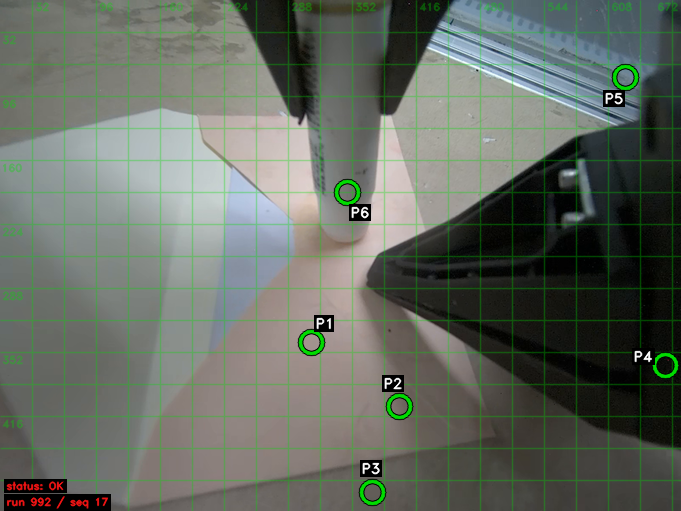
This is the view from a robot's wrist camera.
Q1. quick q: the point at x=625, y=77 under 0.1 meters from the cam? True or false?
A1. False

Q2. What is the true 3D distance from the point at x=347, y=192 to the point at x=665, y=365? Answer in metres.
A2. 0.087 meters

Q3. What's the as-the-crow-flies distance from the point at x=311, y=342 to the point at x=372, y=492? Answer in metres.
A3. 0.047 meters

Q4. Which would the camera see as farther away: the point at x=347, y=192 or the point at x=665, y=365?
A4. The point at x=347, y=192

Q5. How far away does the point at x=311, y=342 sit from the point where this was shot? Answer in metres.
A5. 0.106 meters

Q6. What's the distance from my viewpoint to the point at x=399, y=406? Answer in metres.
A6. 0.099 meters

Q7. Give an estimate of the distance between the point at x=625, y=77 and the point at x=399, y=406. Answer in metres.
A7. 0.342 meters

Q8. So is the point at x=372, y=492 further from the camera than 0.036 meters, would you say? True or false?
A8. True

